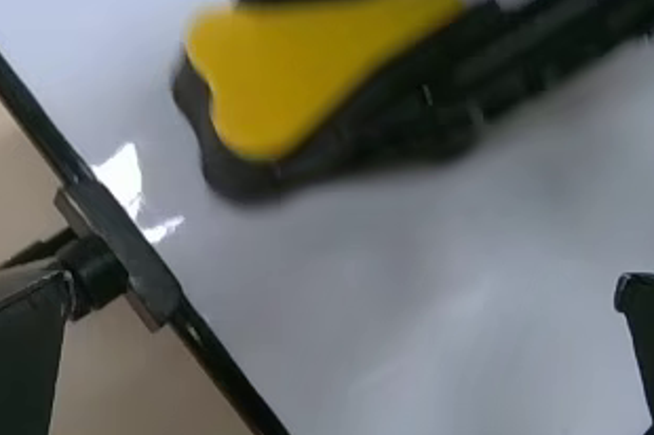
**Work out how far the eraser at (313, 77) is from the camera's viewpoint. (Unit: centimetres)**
Close to 15.7 cm.

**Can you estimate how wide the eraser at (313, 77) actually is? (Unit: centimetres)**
About 4.6 cm, judging by the image.

